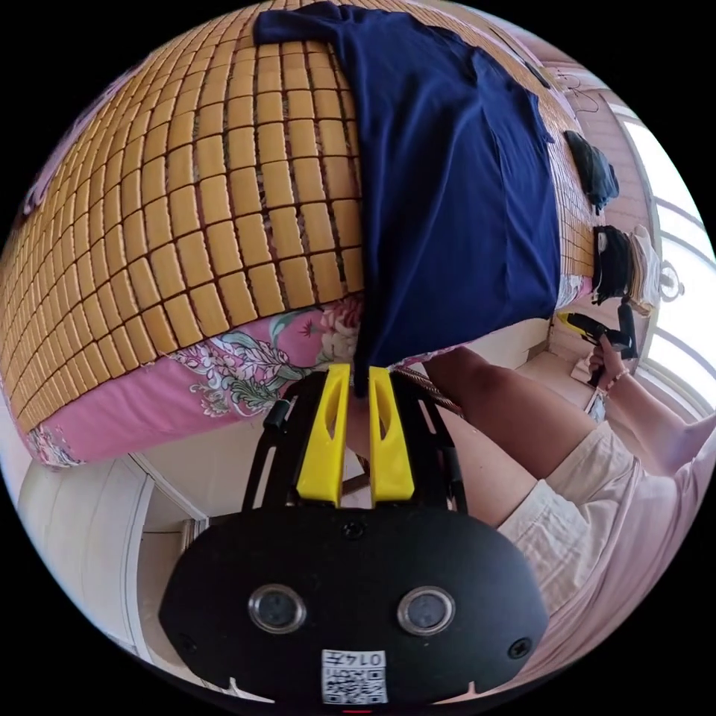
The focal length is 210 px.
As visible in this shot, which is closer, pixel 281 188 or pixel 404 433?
pixel 404 433

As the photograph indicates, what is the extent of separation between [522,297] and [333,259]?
0.988 ft

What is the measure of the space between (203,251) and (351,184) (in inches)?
4.98

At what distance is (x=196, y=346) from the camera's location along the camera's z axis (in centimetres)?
14.3

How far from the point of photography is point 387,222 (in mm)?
156

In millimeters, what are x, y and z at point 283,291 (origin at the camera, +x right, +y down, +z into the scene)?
(-61, -58, 154)

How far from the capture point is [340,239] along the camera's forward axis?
151mm

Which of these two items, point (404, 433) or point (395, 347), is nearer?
point (404, 433)

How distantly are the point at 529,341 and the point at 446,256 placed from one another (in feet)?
5.547

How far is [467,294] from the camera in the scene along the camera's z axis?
224 millimetres

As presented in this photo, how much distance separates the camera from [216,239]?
11.6 cm

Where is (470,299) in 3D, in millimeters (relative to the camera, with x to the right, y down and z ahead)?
(136, -79, 229)

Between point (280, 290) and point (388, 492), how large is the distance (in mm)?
153

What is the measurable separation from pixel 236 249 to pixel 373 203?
0.113 meters

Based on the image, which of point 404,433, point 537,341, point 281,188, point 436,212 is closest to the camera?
point 404,433

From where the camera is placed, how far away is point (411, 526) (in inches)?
1.79

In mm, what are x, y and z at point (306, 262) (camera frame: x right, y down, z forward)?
(-42, -79, 149)

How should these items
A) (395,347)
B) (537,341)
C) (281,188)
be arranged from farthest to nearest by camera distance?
(537,341)
(395,347)
(281,188)

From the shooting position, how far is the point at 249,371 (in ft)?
0.559

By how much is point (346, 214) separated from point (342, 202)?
0.42 inches

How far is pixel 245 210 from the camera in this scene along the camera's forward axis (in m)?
0.116

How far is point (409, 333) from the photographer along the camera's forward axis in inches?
8.64

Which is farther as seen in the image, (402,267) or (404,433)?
(402,267)
